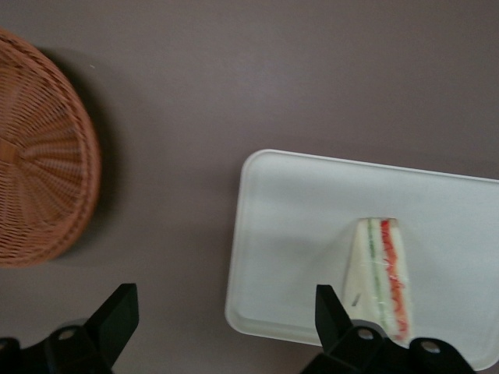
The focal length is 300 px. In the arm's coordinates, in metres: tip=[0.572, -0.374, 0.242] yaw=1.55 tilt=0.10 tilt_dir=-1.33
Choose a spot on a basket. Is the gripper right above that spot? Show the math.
Basket: at (49, 147)
Where the gripper would land: (258, 197)
Offset right in the picture ≈ -0.271 m
Offset up in the picture ≈ 0.065 m
Picture right, in the arm's axes = (cos(yaw), sin(yaw)) = (cos(1.55), sin(1.55)) = (0.021, 1.000)
Picture up, in the arm's axes = (-sin(yaw), cos(yaw)) = (-1.000, 0.021)
Move = offset right × picture right + offset up × picture up = -0.271 × (0.021, 1.000) + 0.065 × (-1.000, 0.021) = (-0.071, -0.270) m
Goal = tip + move = (0.572, -0.374) + (-0.071, -0.270) = (0.501, -0.644) m
Distance to move = √((-0.071)² + (-0.270)²) = 0.279 m
Lined up (within 0.02 m)? 0.279 ≥ 0.02, so no
